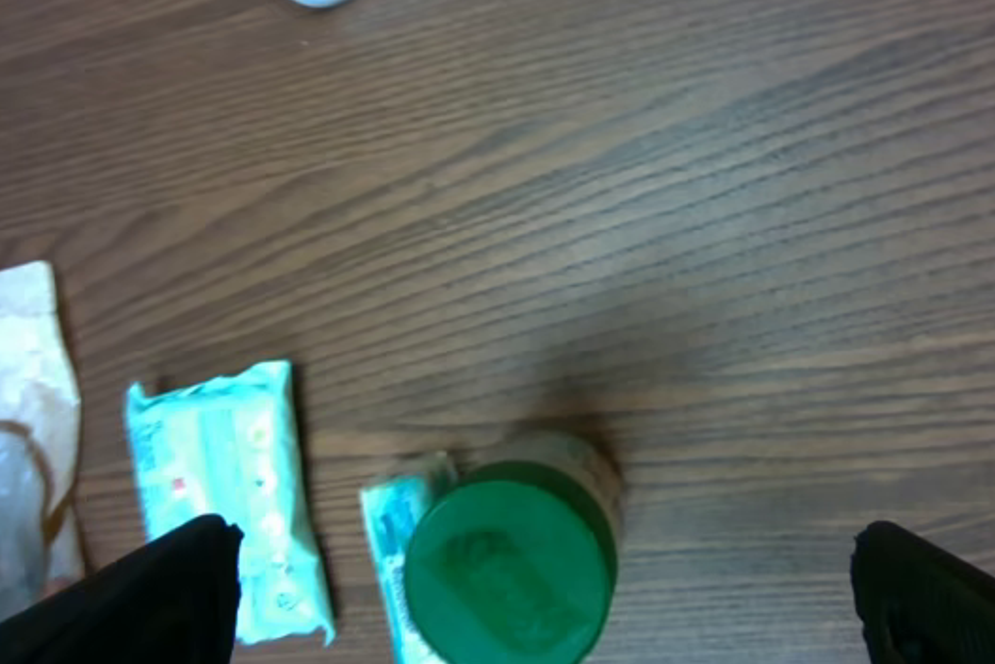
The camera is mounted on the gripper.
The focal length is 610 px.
Query: Suppose the teal packet seen at (213, 438) gets packed so it sits right over the green-lidded jar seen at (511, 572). In the photo, does the teal packet seen at (213, 438) move left or right?
Result: Right
Query: To guard the green-lidded jar against a sideways collision with the teal packet seen at (213, 438), on which side of the green-lidded jar should a bumper go, right or left?
Result: Left
